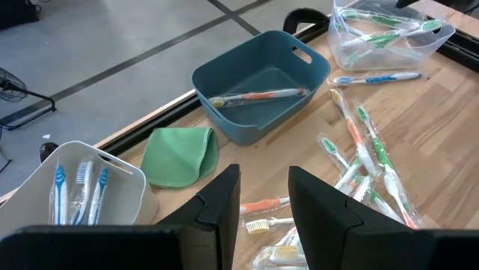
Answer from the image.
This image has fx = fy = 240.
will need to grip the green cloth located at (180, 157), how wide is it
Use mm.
I'd estimate 111 millimeters.
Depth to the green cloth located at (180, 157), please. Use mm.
Somewhere near 370 millimeters.
